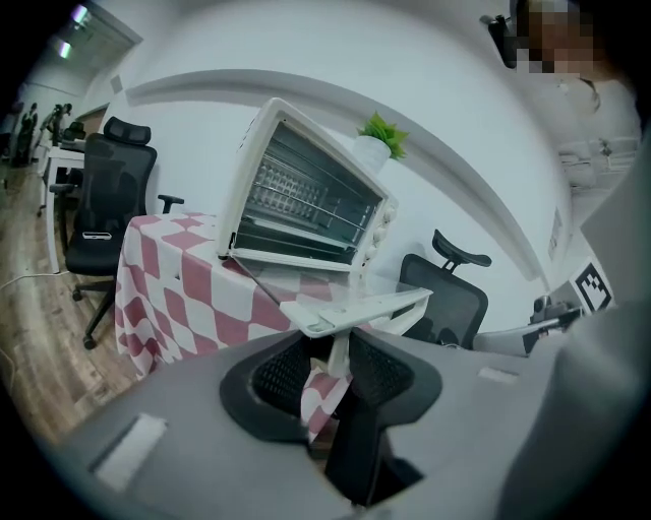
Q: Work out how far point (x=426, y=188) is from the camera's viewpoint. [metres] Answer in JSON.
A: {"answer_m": 0.737}
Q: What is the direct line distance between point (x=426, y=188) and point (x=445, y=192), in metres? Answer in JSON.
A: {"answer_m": 0.135}
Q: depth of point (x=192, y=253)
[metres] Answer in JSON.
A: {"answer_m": 0.209}
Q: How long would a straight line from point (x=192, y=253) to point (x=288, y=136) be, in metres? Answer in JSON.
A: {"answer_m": 0.245}
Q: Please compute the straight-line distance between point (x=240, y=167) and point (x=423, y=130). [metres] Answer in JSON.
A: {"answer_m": 0.838}
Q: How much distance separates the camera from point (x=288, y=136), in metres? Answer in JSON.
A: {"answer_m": 0.196}
